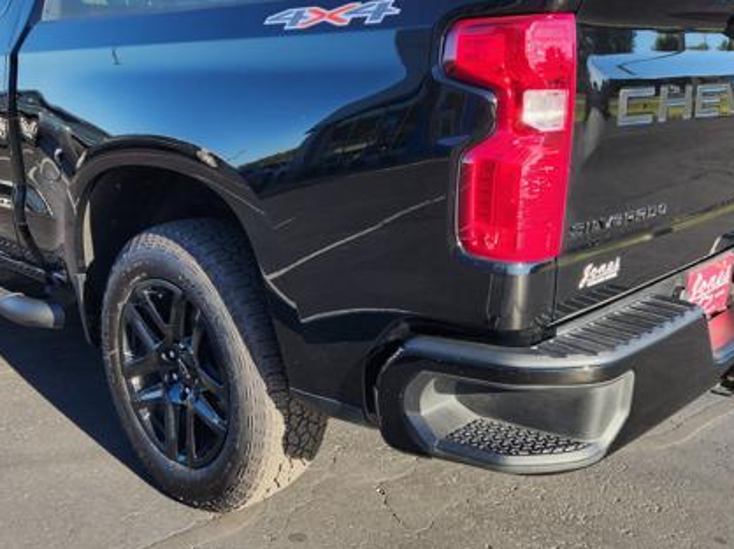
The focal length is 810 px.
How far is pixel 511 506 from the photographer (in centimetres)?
281

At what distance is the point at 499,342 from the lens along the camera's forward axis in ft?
5.95

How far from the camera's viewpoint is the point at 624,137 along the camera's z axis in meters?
1.93

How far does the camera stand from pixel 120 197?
277 centimetres

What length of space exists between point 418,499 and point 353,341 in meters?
1.03

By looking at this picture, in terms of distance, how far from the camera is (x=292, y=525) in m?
2.62

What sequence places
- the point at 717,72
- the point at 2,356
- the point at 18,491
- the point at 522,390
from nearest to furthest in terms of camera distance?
the point at 522,390 → the point at 717,72 → the point at 18,491 → the point at 2,356

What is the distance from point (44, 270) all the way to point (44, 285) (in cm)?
11

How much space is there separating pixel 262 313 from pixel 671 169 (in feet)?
3.82

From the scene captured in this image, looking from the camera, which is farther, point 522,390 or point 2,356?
point 2,356

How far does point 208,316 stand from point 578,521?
4.59ft

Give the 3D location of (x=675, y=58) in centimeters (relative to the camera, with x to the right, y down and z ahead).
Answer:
(76, -54, 205)

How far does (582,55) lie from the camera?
68.8 inches

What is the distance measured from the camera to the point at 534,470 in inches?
72.8

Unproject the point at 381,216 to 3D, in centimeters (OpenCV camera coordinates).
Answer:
(3, -13, 186)

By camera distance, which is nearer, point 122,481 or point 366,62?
point 366,62

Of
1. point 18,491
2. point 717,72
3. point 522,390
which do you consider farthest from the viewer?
point 18,491

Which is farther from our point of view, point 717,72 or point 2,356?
point 2,356

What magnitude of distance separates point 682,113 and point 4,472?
8.24ft

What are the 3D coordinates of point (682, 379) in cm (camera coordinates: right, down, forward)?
(80, 27, 212)

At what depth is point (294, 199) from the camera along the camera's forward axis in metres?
2.00

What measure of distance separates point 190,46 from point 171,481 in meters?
1.40

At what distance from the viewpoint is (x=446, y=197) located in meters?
1.75
